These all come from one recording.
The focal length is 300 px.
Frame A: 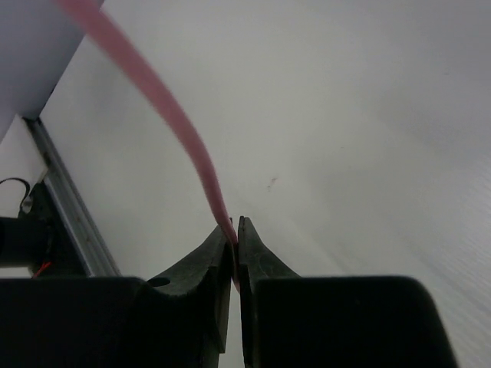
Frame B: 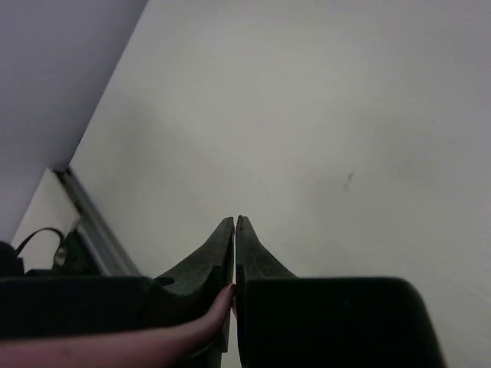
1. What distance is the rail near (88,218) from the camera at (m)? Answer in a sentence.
The rail near (88,218) is at a depth of 0.416 m.
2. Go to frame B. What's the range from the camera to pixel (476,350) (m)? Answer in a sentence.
In camera coordinates, pixel (476,350) has a depth of 0.146 m.
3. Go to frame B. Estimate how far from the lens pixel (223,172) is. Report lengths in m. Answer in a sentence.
From the lens, pixel (223,172) is about 0.280 m away.
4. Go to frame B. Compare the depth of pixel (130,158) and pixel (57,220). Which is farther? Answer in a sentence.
Comparing pixel (57,220) and pixel (130,158), the more distant object is pixel (57,220).
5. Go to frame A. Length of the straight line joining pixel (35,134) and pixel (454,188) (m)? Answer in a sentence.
Pixel (454,188) lies at a distance from pixel (35,134) of about 0.600 m.
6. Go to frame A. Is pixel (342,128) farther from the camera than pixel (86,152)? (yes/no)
no
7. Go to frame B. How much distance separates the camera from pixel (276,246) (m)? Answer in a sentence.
Relative to the camera, pixel (276,246) sits at a depth of 0.228 m.
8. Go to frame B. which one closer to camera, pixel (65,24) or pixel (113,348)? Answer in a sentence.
In the depth comparison of pixel (65,24) and pixel (113,348), the closer one is pixel (113,348).
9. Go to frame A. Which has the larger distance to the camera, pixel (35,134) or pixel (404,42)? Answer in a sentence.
Between pixel (35,134) and pixel (404,42), the greater distance from the camera belongs to pixel (35,134).
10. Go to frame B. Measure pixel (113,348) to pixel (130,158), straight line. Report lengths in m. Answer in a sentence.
Going straight from pixel (113,348) to pixel (130,158) covers 0.386 m.
